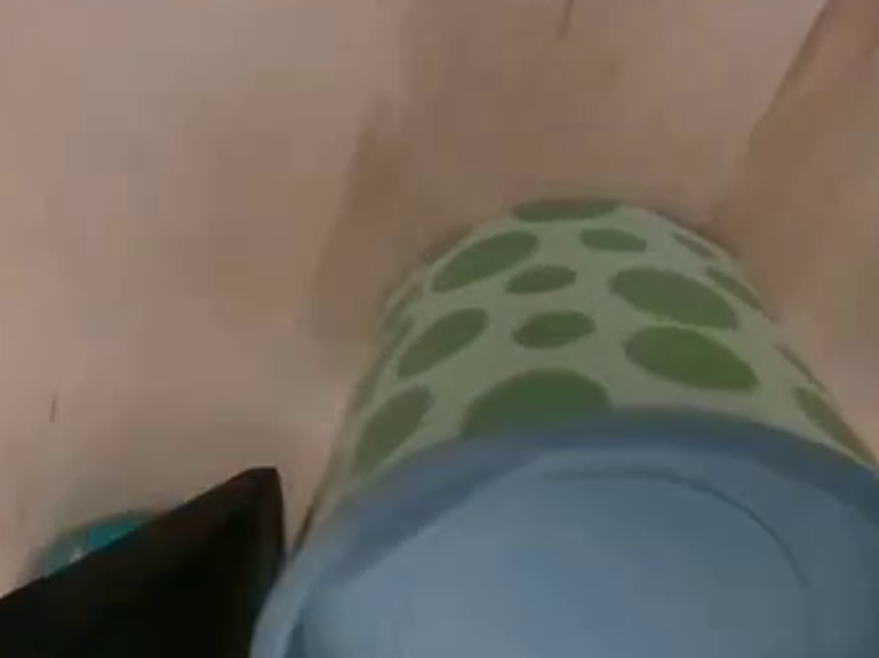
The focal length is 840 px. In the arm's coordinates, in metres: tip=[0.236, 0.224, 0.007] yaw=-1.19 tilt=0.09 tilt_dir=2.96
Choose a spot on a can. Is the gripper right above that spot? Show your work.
Can: at (595, 563)
Going straight down, the gripper lands at: (573, 498)
Offset right in the image: about 0.001 m
Offset up in the image: about 0.015 m, ignoring height (the point only appears below the landing spot because of the viewpoint)
Image right, in the arm's axes = (cos(yaw), sin(yaw)) = (cos(-1.19), sin(-1.19)) = (0.372, -0.928)
Image up, in the arm's axes = (-sin(yaw), cos(yaw)) = (0.928, 0.372)
Move = offset right * image right + offset up * image up = 0.001 * (0.372, -0.928) + 0.015 * (0.928, 0.372) = (0.014, 0.005) m
Goal = tip + move = (0.236, 0.224) + (0.014, 0.005) = (0.250, 0.229) m
Distance to move = sqrt(0.014^2 + 0.005^2) = 0.015 m
Lined up (within 0.02 m)? 0.015 < 0.02, so yes
